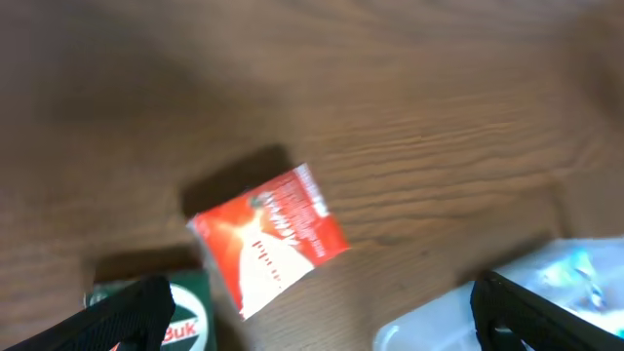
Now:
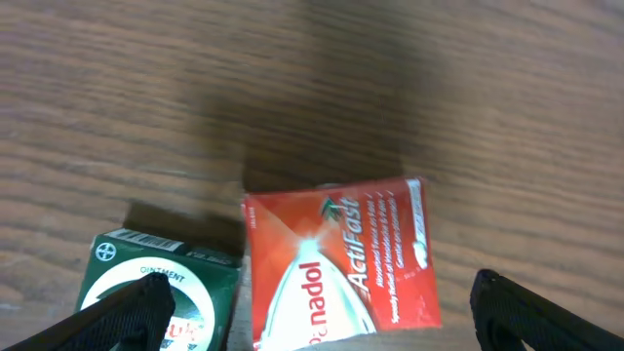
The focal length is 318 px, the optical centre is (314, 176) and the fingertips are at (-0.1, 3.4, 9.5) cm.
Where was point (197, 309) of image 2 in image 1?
[189, 311]
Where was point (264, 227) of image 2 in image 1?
[217, 231]
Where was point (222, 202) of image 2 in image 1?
[170, 233]
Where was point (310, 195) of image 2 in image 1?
[238, 199]
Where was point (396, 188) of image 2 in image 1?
[291, 174]
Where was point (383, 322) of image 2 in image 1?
[316, 259]
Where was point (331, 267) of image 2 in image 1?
[270, 239]
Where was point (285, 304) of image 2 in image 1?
[249, 275]
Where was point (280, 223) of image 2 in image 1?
[226, 225]
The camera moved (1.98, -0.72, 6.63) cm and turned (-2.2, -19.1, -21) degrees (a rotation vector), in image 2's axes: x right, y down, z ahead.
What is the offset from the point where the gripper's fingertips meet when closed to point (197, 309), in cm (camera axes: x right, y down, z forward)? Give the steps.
Match in image 1: (189, 311)
Lens distortion: small
Corrected for the turn = (189, 311) rotated by (2.2, 19.1, 21) degrees = (266, 256)
Parallax in x = 266 - 197 = 69 px
Pixels from centre = 266 - 314 = -48 px
Depth = (focal length * move right - pixels from centre * move ahead) / parallax = (318 * 1.98 - (-48) * 6.63) / 69 = (629.64 - (-318.24)) / 69 = 947.88 / 69 = 13.7 cm
Right of the camera = (x - centre x) * depth / focal length = (197 - 314) * 13.7 / 318 = -5.0 cm
Down from the camera = (y - centre y) * depth / focal length = (309 - 176) * 13.7 / 318 = 5.7 cm
From the fingertips = (right, down, depth) - fingertips = (-5.0, 5.7, 13.7) - (-0.1, 3.4, 9.5) = (-4.9, 2.3, 4.2) cm
Between the fingers? no
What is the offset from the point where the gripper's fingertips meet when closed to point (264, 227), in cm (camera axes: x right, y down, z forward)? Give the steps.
Match in image 1: (217, 231)
Lens distortion: small
Corrected for the turn = (217, 231) rotated by (2.2, 19.1, 21) degrees = (314, 199)
Parallax in x = 314 - 264 = 50 px
Pixels from centre = 314 - 314 = 0 px
Depth = (focal length * move right - pixels from centre * move ahead) / parallax = (318 * 1.98 - 0 * 6.63) / 50 = (629.64 - 0) / 50 = 629.64 / 50 = 12.6 cm
Right of the camera = (x - centre x) * depth / focal length = (264 - 314) * 12.6 / 318 = -2.0 cm
Down from the camera = (y - centre y) * depth / focal length = (227 - 176) * 12.6 / 318 = 2.0 cm
From the fingertips = (right, down, depth) - fingertips = (-2.0, 2.0, 12.6) - (-0.1, 3.4, 9.5) = (-1.9, -1.4, 3.1) cm
Between the fingers? no
